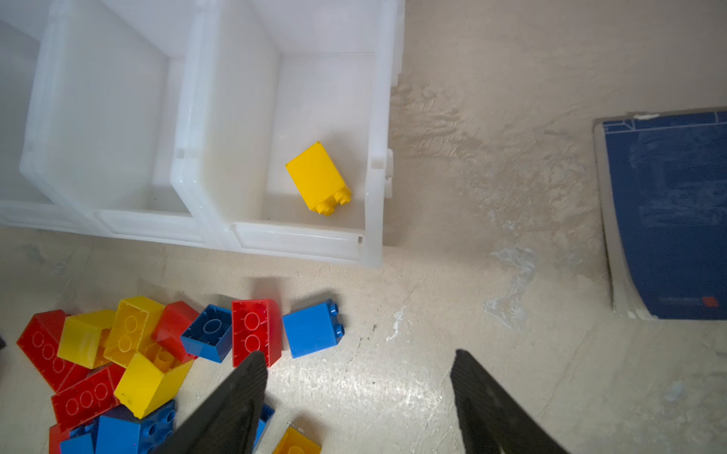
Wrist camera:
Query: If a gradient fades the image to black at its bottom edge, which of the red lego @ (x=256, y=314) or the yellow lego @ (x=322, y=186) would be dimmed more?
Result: the red lego
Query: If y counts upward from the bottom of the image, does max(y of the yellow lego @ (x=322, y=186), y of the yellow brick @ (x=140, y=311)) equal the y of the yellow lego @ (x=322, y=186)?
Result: yes
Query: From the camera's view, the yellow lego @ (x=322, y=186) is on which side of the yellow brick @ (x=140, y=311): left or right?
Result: right
